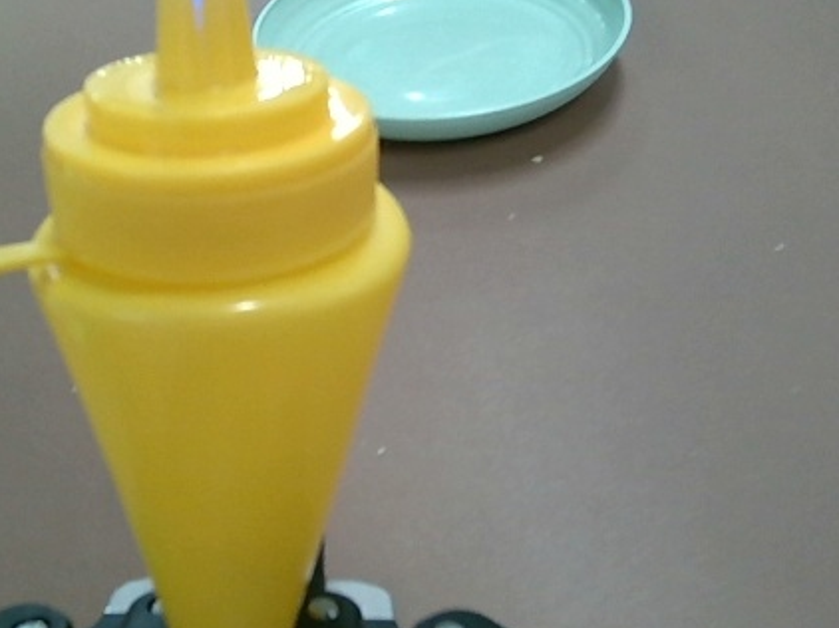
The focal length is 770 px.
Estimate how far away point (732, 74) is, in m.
0.381
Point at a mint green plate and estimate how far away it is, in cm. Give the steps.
Position in the image: (466, 36)
Edges: (302, 53), (631, 20)
Span in the image = √((631 - 302)² + (53 - 20)²) = 331 px
True span ≈ 17.4 cm
Depth = focal length × true span / span in the image = 770 × 17.4 / 331 = 40.5 cm
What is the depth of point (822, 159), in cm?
32.7
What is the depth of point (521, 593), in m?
0.215
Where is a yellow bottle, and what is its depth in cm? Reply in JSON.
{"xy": [231, 241], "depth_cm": 8.5}
